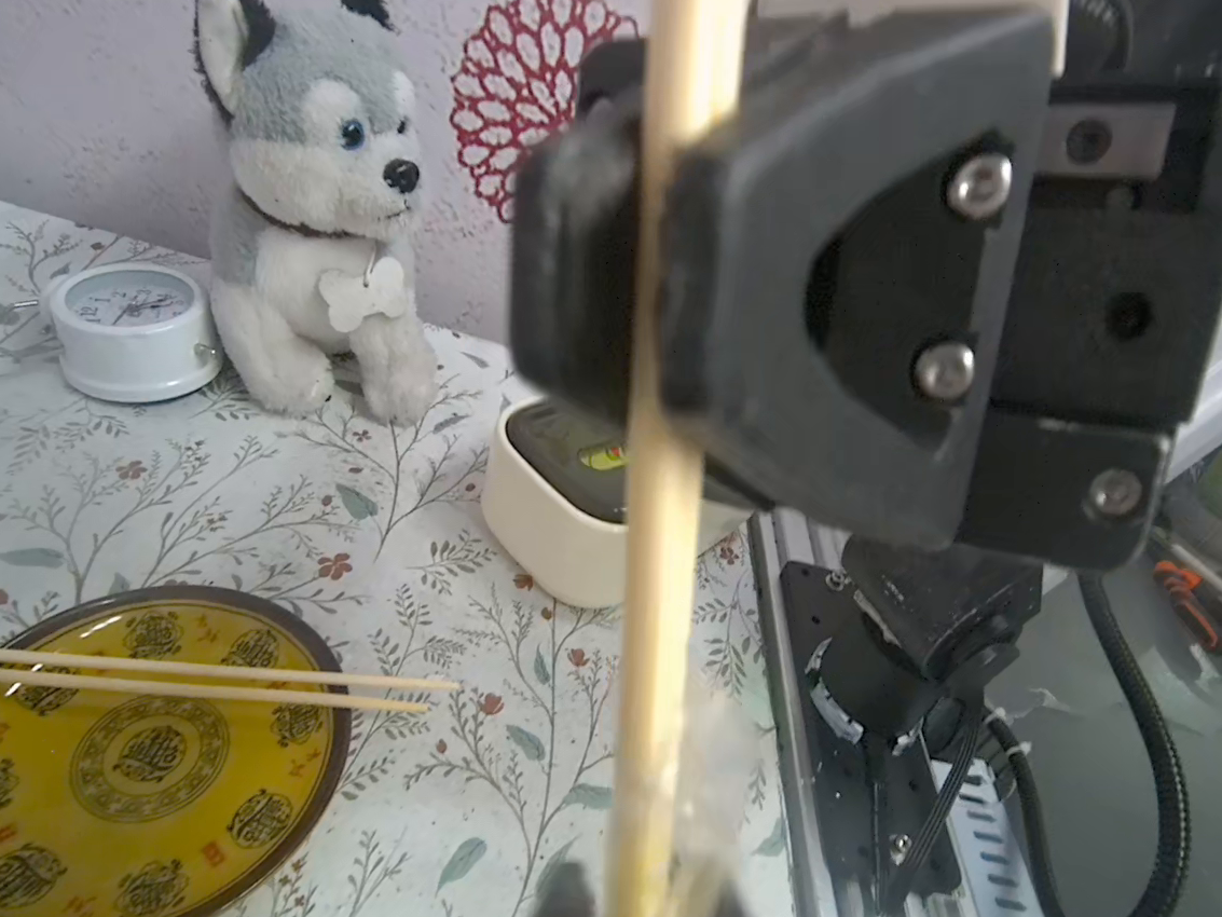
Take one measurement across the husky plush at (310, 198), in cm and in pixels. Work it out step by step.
True span ≈ 12.9 cm
Edge pixels: (214, 206), (421, 191)
Apparent span = √((421 − 214)² + (206 − 191)²) = 208 px
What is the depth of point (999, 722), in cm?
45.8
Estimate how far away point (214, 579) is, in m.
0.376
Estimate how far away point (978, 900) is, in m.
0.373
